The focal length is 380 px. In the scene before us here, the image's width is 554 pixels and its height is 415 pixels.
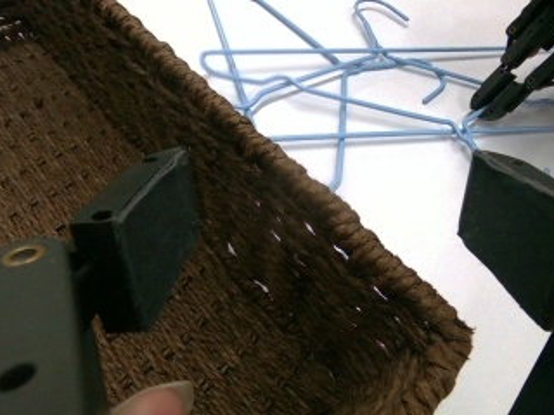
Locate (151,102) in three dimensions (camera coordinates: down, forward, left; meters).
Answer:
(-0.050, 0.185, 0.060)

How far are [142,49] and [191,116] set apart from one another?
3.4 cm

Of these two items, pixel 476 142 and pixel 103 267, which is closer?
pixel 103 267

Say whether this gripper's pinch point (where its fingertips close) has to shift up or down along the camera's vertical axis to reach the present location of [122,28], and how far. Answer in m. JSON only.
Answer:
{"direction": "up", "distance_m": 0.070}

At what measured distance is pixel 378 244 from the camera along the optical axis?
0.353 ft

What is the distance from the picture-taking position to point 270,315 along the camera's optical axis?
0.21 meters

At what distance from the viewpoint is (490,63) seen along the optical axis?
375 millimetres

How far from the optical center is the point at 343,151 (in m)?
0.29

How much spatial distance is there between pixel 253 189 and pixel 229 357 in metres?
0.10

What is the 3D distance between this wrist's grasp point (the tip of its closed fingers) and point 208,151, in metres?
0.07

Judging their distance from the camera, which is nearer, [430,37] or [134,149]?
[134,149]

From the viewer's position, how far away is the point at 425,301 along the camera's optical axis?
0.10 m

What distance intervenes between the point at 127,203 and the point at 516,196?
86 millimetres

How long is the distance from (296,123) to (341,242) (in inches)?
8.06

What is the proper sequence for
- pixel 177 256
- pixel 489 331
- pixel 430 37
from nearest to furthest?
pixel 177 256 → pixel 489 331 → pixel 430 37

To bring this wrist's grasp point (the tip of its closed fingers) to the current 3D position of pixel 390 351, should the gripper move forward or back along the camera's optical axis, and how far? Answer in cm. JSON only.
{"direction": "forward", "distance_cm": 2.0}

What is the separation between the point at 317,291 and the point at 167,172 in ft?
0.27

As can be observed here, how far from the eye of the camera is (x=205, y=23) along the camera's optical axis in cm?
36.4

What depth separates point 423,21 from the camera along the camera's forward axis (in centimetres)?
40.7

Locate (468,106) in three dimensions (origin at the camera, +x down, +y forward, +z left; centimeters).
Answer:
(-9.5, 33.5, -17.8)

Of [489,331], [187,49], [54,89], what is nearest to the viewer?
[489,331]

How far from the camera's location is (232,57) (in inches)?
13.38

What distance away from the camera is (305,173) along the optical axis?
4.73 inches

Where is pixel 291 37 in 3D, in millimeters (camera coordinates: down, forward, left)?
(-167, 367, -15)

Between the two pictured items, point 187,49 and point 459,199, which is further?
point 187,49

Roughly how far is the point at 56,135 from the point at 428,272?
0.883 ft

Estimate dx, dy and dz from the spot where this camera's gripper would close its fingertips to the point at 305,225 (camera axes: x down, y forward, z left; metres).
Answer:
(0.011, 0.021, 0.004)
